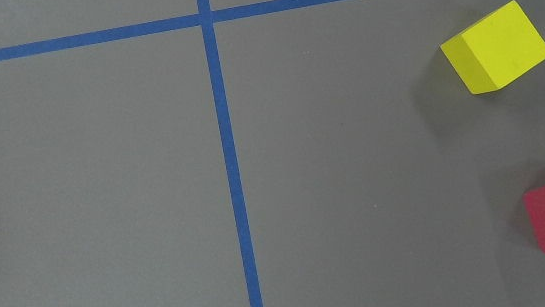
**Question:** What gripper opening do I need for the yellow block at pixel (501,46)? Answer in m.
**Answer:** 0.065 m

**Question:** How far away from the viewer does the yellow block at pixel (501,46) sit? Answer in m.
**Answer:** 0.343 m

